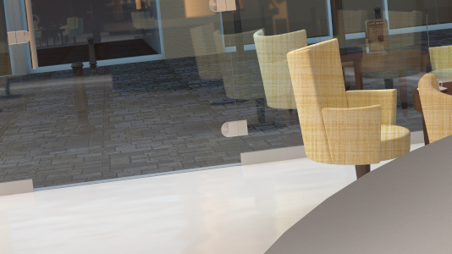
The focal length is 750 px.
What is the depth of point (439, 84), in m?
4.406
